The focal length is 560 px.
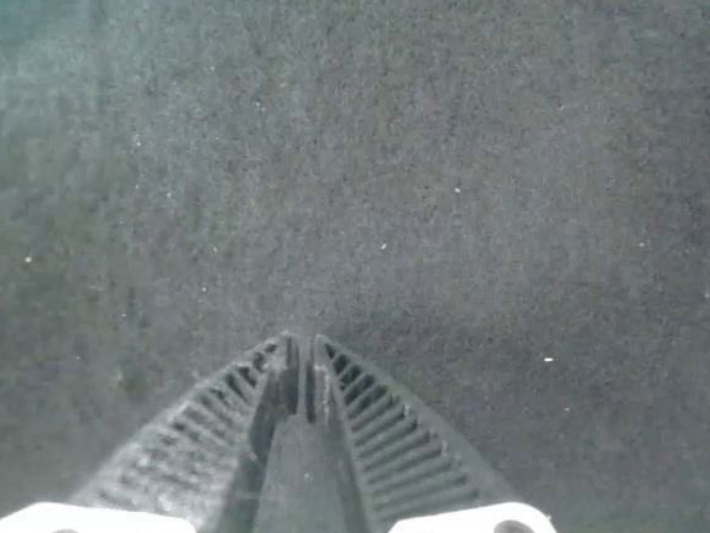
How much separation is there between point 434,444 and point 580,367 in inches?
2.25

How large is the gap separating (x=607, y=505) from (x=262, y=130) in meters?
0.128

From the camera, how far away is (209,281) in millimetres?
152

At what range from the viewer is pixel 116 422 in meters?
0.150

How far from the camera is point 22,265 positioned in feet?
0.511

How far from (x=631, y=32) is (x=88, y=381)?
16.8 cm

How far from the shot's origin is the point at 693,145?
5.40 inches

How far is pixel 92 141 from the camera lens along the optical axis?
0.160 metres

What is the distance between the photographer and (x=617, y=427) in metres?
0.132

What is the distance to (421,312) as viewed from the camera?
0.142 m

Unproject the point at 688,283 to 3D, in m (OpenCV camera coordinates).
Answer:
(0.080, 0.004, 0.134)

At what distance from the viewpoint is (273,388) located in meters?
0.116

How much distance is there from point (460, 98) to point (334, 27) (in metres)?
0.039

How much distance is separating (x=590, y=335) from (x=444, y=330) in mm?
35

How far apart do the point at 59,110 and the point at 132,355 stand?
0.241 feet

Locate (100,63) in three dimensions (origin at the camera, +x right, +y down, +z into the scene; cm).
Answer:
(-7.3, -5.8, 16.1)

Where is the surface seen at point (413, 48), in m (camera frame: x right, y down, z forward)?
(0.016, -0.058, 0.150)

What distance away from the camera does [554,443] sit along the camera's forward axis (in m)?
0.134
